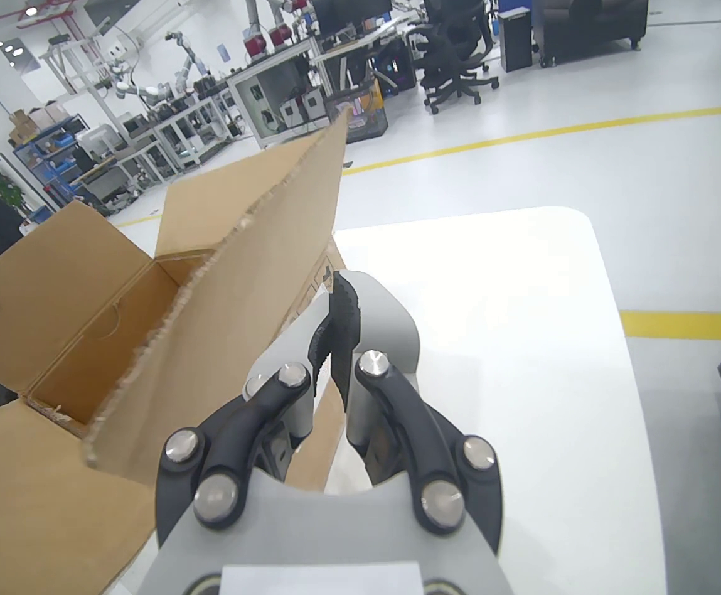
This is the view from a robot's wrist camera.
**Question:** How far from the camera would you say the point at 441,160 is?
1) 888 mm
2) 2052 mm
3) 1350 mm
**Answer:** 2

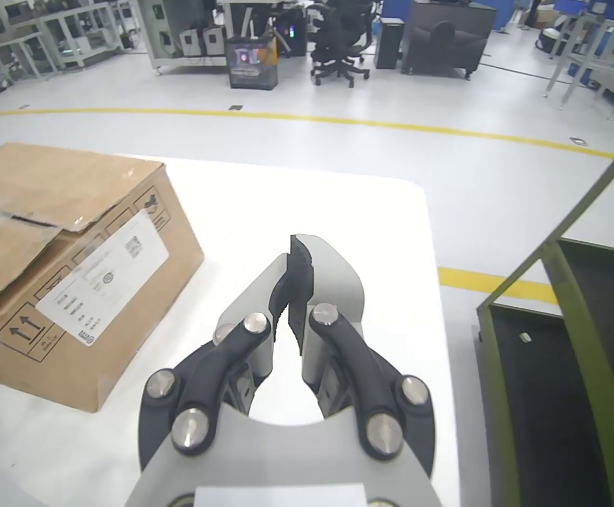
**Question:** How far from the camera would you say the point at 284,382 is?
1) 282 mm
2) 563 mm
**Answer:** 1

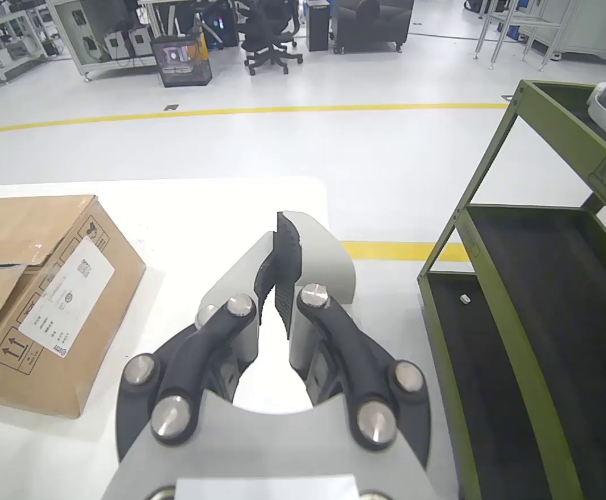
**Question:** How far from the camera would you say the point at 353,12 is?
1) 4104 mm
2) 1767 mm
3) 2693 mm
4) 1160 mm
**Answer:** 3

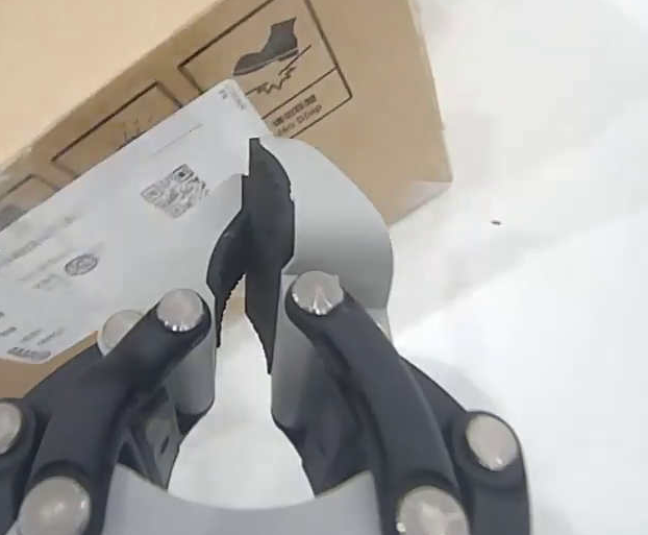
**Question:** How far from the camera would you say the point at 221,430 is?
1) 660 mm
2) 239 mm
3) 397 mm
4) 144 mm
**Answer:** 2

